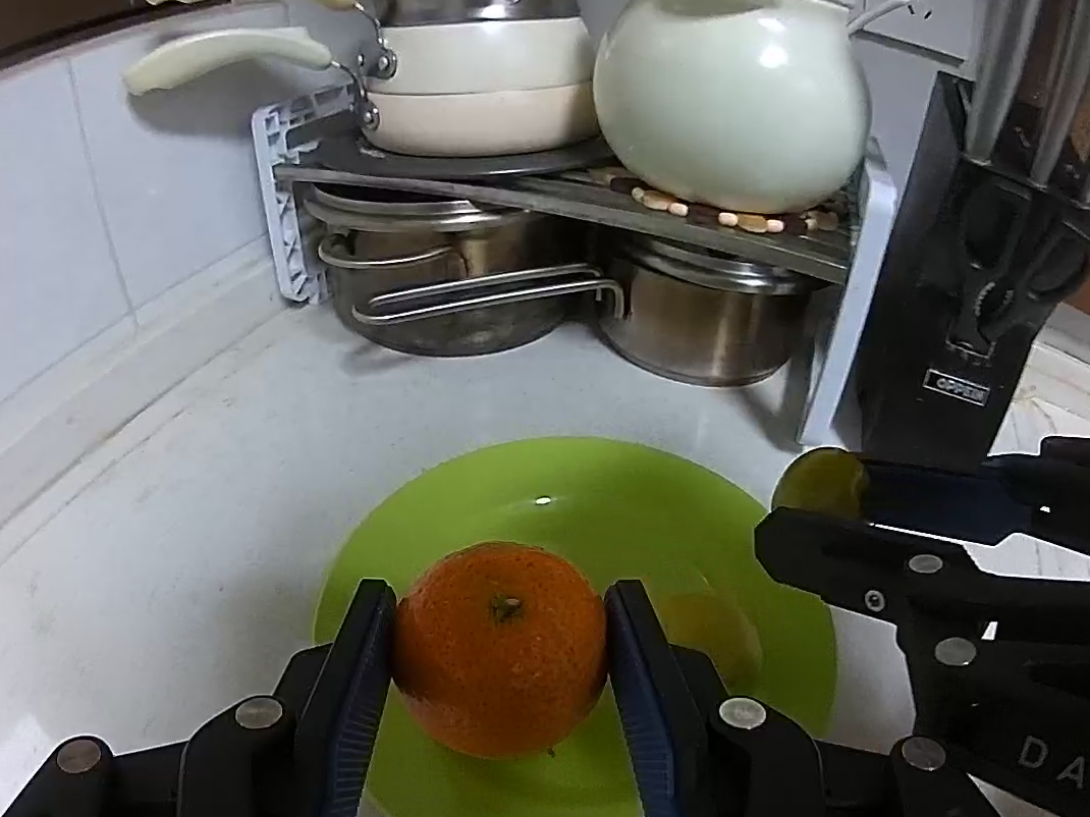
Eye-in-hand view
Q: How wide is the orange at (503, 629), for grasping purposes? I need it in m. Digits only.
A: 0.037
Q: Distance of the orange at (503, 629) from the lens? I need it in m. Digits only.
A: 0.100
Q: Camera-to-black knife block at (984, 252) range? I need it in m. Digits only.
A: 0.230
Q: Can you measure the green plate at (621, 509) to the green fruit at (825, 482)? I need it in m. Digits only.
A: 0.174
